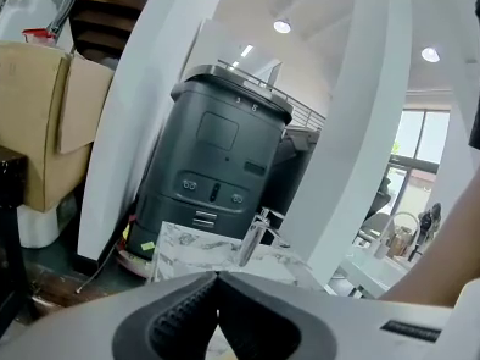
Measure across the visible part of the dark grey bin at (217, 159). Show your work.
Physical size ≈ 54.5 cm
Opposite edges: (152, 154), (263, 190)
Size in the image = √((263 - 152)² + (190 - 154)²) = 117 px
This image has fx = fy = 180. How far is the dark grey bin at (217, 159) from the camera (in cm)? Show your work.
Distance from the camera = focal length × physical size / size in the image = 180 × 54.5 / 117 = 83.8 cm
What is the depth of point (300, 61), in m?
4.43
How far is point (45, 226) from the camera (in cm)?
69.4
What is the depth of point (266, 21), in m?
4.03
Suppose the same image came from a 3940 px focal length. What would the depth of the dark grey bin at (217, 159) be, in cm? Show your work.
Distance from the camera = focal length × physical size / size in the image = 3940 × 54.5 / 117 = 1835.3 cm
